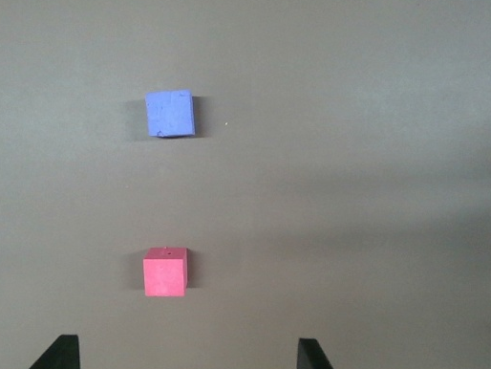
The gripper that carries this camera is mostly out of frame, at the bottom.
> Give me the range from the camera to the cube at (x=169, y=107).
51.0 cm
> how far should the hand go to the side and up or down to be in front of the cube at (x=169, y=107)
left: 4.9 cm, up: 18.5 cm
